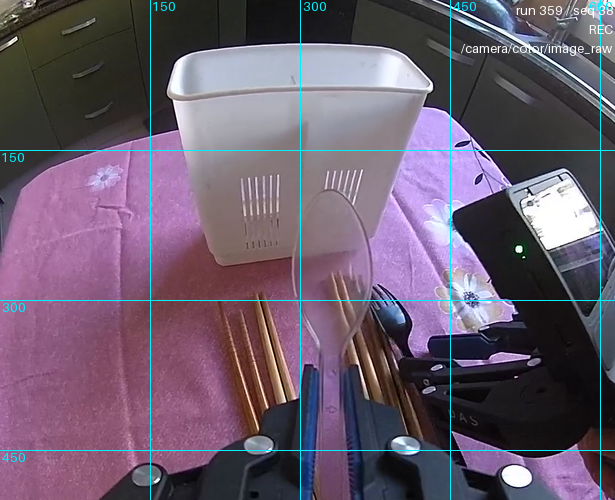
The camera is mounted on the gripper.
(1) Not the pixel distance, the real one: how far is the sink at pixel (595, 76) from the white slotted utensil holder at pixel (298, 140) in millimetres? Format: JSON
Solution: {"answer_mm": 1045}
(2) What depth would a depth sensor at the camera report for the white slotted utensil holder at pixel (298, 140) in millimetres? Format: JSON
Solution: {"answer_mm": 195}
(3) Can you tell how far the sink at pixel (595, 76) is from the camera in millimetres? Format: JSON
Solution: {"answer_mm": 679}
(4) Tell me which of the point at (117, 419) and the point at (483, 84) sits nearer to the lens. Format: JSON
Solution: {"answer": "point at (117, 419)"}
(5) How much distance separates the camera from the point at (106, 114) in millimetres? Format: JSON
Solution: {"answer_mm": 1426}
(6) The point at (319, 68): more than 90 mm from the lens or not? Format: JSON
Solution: {"answer": true}
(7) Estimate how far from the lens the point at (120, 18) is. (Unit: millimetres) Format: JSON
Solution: {"answer_mm": 1117}
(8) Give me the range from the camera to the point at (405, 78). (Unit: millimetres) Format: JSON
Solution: {"answer_mm": 207}
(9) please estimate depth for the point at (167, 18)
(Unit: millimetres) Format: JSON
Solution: {"answer_mm": 1261}
